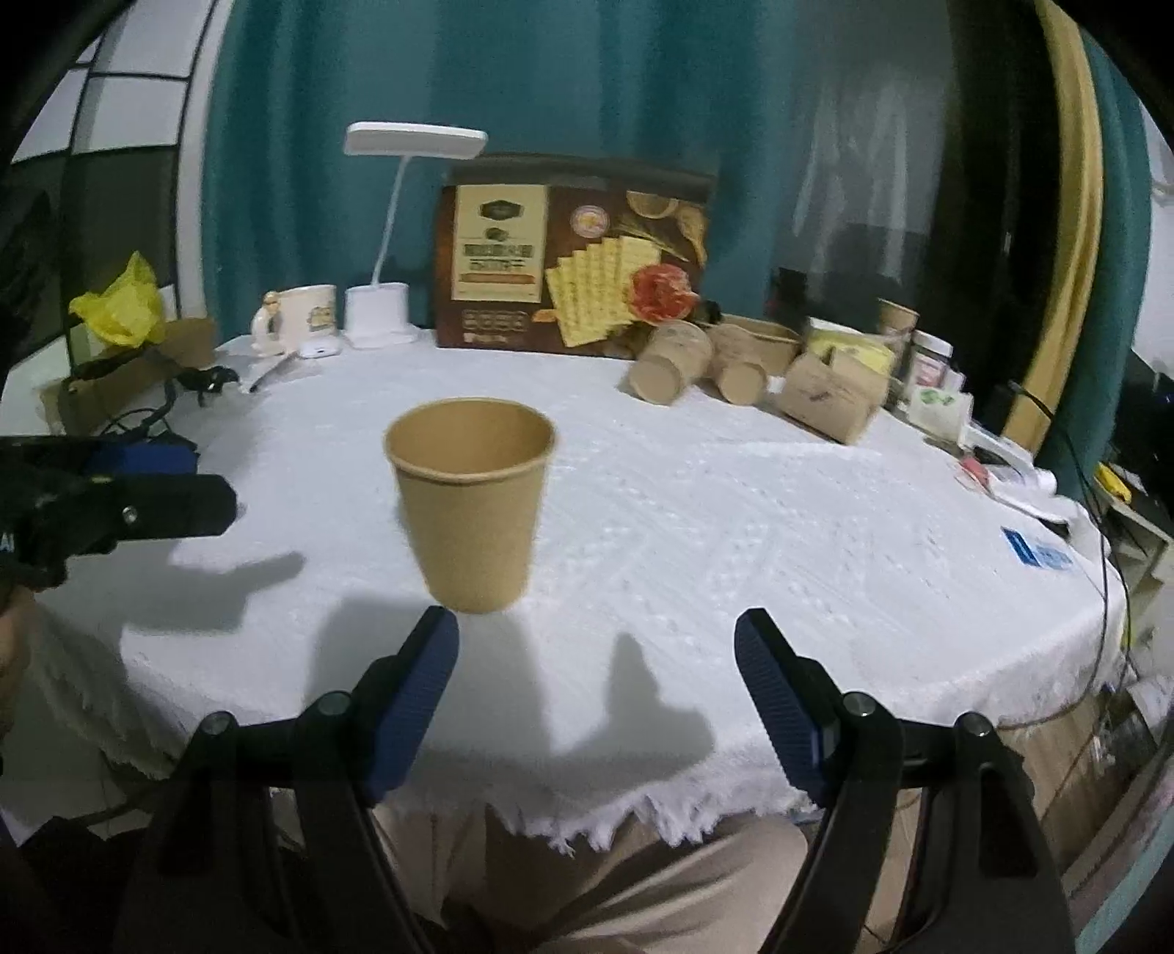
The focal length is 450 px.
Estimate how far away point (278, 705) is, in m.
0.14
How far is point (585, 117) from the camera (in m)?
0.47
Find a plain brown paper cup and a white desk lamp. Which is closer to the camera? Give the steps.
Plain brown paper cup: pixel (467, 459), depth: about 21.1 cm
White desk lamp: pixel (376, 310), depth: about 53.1 cm
Compare the depths: 21.1 < 53.1
Closer: plain brown paper cup
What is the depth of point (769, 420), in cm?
43.5
